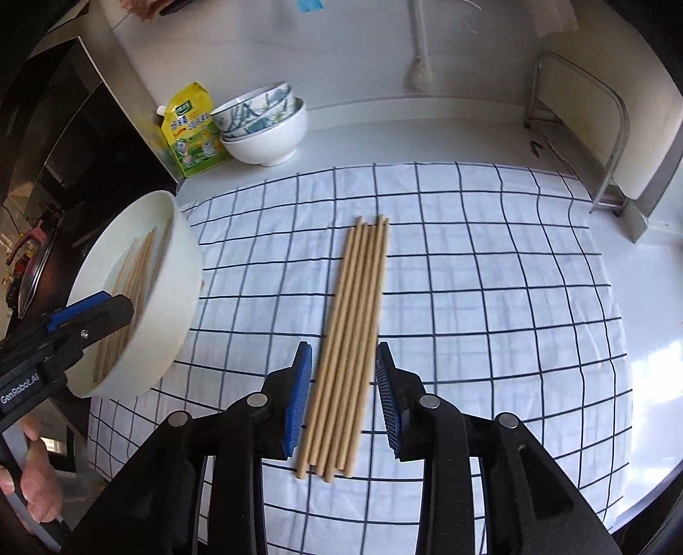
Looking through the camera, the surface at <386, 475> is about sixteen centimetres away.
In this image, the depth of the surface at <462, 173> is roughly twenty-four centimetres.
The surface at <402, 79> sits thirty centimetres from the camera.
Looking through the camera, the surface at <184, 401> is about twenty-one centimetres away.
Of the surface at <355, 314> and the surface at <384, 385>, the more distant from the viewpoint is the surface at <355, 314>.
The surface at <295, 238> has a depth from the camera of twenty-eight centimetres.
